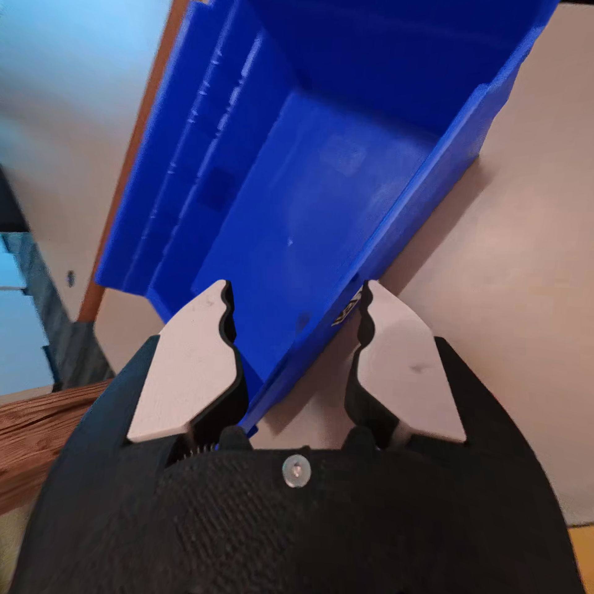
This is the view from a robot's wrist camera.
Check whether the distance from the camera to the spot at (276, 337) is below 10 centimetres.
No
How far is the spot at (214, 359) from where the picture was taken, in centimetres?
8.0 centimetres
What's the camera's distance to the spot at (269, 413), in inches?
10.4 inches
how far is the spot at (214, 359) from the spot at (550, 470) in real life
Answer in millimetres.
212 millimetres
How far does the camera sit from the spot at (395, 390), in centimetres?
7.0 centimetres
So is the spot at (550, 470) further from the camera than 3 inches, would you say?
Yes
